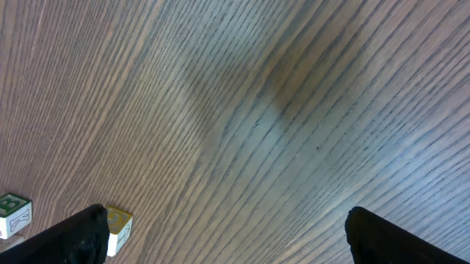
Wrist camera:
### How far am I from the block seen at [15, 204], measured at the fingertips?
That's about 11.5 inches.

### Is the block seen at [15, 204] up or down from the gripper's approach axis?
Move down.

